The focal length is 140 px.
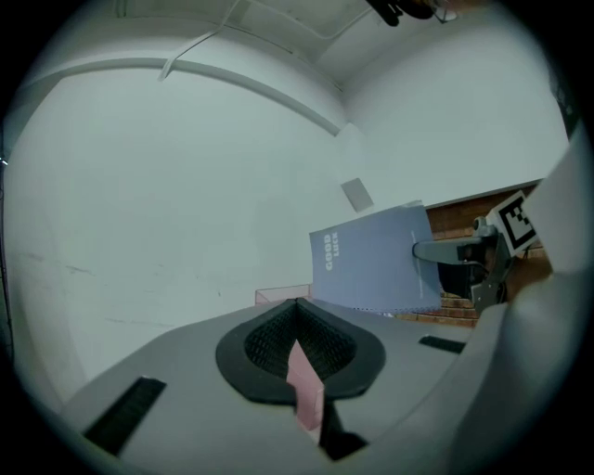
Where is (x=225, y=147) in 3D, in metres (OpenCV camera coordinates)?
(-0.295, -0.365, 0.488)

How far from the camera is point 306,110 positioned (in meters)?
0.764

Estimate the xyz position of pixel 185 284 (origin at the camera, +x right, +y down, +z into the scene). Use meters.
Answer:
(-0.358, 0.160, 0.367)

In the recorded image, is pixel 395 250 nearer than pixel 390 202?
Yes

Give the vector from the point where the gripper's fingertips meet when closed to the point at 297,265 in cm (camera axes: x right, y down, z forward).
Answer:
(-0.3, 8.5, 50.1)

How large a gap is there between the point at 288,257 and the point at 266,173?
1.263 feet

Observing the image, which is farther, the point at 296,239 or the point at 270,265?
the point at 296,239

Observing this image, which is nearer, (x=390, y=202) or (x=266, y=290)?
(x=266, y=290)

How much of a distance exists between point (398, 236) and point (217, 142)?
684mm

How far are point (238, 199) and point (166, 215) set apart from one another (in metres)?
0.261

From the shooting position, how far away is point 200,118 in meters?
0.427

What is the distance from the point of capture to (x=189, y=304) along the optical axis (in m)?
0.363

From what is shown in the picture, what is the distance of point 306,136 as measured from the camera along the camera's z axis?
0.769 meters

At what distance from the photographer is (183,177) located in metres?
0.394

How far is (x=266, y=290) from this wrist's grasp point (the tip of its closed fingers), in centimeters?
37.8

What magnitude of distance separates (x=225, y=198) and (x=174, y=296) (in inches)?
15.10

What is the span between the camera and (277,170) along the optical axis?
0.617m

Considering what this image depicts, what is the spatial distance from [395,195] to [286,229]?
0.688 meters

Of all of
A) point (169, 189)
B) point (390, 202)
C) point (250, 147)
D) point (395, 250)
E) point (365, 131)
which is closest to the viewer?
point (395, 250)

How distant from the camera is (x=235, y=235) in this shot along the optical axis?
48.3cm

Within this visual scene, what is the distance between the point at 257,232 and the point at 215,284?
0.242 meters

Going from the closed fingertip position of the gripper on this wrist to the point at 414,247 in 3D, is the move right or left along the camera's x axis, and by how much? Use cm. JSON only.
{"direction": "right", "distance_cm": 18.3}

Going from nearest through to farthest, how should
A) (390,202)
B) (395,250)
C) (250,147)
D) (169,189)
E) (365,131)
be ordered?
(395,250)
(169,189)
(250,147)
(390,202)
(365,131)

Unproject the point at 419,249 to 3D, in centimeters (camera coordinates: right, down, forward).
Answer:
(18.8, 2.2, 17.1)

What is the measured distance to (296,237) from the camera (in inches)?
24.74

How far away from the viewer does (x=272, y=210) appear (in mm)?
579

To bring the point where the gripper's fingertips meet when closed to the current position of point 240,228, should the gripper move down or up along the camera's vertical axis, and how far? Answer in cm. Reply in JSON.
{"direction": "up", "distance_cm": 7.6}
